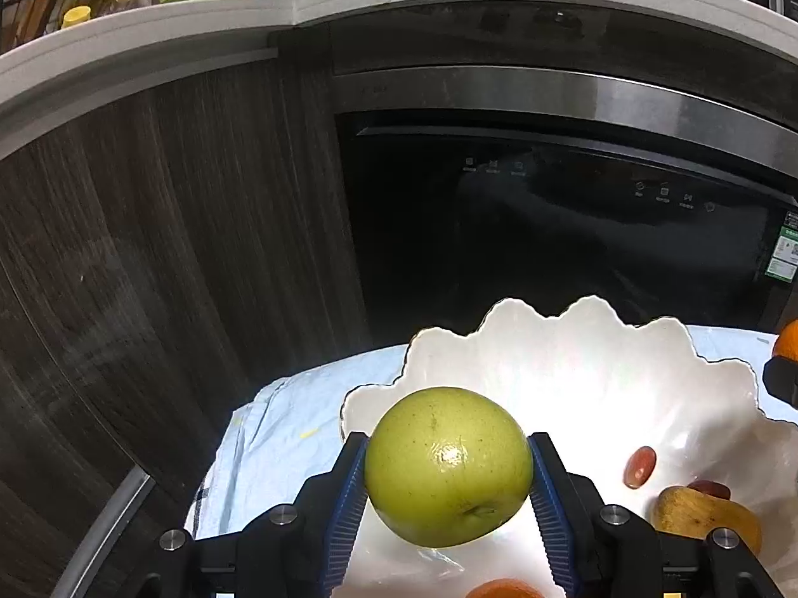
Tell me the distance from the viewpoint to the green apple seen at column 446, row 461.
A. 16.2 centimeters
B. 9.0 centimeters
B
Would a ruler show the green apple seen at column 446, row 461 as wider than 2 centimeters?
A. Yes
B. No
A
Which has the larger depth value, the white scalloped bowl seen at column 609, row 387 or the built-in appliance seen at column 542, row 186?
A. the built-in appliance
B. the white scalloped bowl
A
